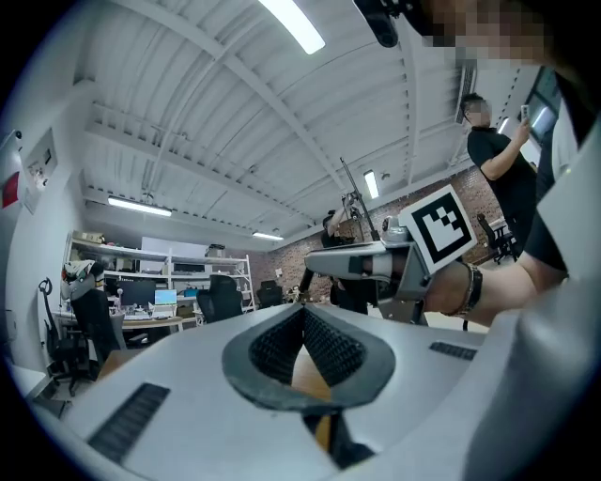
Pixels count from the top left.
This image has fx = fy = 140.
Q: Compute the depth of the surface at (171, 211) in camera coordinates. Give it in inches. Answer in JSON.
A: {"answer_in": 79.2}
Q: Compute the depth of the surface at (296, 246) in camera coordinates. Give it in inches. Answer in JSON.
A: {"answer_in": 195.8}
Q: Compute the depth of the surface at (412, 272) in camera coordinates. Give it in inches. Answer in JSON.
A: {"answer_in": 4.4}
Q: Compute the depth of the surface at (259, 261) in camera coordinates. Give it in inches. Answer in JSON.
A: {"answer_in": 200.7}
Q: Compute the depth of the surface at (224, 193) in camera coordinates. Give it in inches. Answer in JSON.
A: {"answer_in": 103.3}
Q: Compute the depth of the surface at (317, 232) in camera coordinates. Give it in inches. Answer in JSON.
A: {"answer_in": 189.3}
